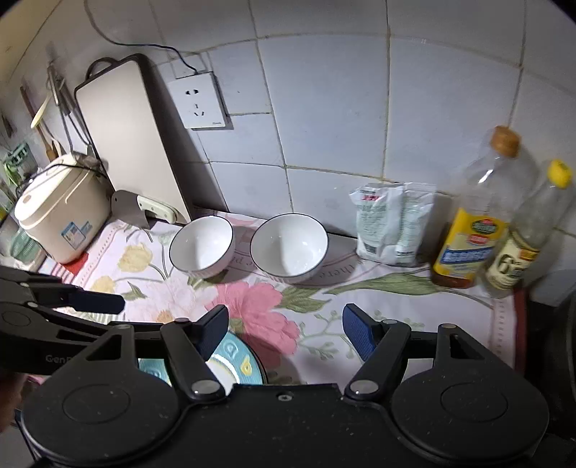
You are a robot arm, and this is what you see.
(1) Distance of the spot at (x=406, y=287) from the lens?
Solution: 38.5 cm
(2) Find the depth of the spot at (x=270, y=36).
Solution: 23.8 cm
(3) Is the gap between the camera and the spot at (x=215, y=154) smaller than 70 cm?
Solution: Yes
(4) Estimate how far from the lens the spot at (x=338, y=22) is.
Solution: 20.1 cm
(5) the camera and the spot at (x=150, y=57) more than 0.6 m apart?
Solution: No
